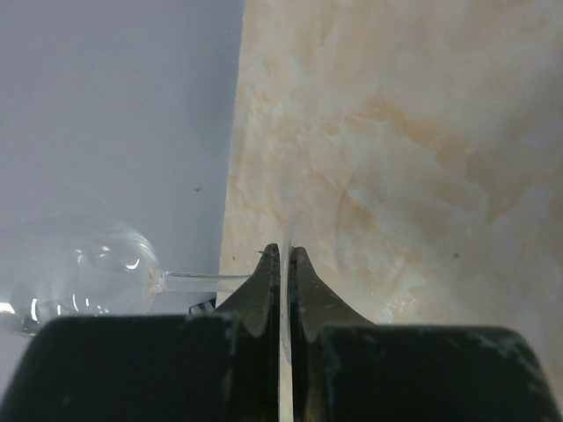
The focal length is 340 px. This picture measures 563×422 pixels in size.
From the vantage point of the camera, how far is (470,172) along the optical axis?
12.3 centimetres

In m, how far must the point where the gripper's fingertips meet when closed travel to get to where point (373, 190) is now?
0.052

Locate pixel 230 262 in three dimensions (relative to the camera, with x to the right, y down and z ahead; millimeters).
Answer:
(-54, 50, 337)

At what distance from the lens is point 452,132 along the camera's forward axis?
0.410 feet

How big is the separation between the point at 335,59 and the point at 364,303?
126mm

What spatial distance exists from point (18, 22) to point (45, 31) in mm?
14

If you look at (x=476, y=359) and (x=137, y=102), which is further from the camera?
(x=137, y=102)

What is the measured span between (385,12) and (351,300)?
14.2cm

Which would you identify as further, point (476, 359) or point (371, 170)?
point (371, 170)

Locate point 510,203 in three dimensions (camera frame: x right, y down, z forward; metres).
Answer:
(0.075, -0.003, 0.114)

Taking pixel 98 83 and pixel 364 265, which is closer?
pixel 364 265

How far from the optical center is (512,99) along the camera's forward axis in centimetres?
10.7

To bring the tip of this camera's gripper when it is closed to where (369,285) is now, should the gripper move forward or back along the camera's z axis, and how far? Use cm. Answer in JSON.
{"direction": "forward", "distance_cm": 3.0}

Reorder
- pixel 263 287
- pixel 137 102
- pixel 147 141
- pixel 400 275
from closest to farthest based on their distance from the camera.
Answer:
pixel 263 287 → pixel 400 275 → pixel 137 102 → pixel 147 141

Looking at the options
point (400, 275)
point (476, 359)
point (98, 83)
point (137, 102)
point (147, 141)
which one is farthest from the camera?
point (147, 141)

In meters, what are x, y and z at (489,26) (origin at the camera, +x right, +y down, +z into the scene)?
(0.064, -0.059, 0.108)

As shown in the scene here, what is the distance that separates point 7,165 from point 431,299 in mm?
306

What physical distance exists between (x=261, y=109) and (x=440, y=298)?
158mm

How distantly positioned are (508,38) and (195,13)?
0.763 ft

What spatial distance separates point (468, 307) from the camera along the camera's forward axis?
13.4 centimetres

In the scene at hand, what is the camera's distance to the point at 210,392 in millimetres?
30

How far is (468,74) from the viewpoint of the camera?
0.116 m

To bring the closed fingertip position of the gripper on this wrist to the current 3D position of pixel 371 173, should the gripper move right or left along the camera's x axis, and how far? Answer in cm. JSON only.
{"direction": "right", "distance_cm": 3.9}

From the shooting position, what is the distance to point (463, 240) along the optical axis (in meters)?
0.130

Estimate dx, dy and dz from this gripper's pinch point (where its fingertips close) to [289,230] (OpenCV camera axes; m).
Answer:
(0.002, -0.006, 0.082)

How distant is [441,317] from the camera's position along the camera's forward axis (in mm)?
146

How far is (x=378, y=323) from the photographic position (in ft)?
0.110
